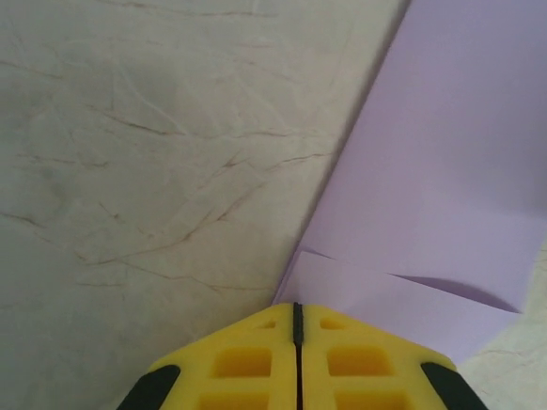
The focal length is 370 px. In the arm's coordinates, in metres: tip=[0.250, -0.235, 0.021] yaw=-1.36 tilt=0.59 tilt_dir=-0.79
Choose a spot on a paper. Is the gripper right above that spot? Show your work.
Paper: at (475, 130)
Going straight down, the gripper lands at: (289, 316)
Gap right in the picture ≈ 0.067 m
Gap up in the picture ≈ 0.048 m
Picture right, in the arm's axes = (cos(yaw), sin(yaw)) = (cos(-1.36), sin(-1.36)) = (0.209, -0.978)
Picture up, in the arm's axes = (-sin(yaw), cos(yaw)) = (0.978, 0.209)
Move = gap right × picture right + gap up × picture up = 0.067 × (0.209, -0.978) + 0.048 × (0.978, 0.209) = (0.061, -0.055) m
Goal = tip + move = (0.250, -0.235) + (0.061, -0.055) = (0.311, -0.290) m
Distance to move = √(0.061² + (-0.055)²) = 0.082 m
Lined up (within 0.02 m)? 0.082 ≥ 0.02, so no
